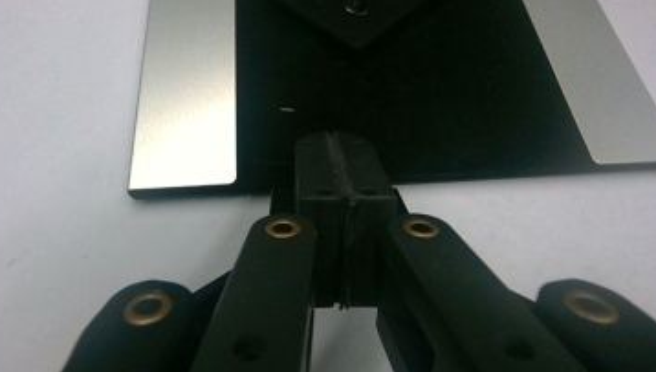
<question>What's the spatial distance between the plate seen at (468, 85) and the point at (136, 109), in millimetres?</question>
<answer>106</answer>
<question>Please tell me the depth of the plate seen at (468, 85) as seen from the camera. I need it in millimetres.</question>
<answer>133</answer>
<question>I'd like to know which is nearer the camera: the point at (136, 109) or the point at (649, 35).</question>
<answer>point at (136, 109)</answer>
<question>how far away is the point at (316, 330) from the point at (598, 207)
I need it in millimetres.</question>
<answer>90</answer>
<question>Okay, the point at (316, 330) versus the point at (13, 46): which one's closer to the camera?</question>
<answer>point at (316, 330)</answer>
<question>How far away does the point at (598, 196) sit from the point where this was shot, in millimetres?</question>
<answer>122</answer>
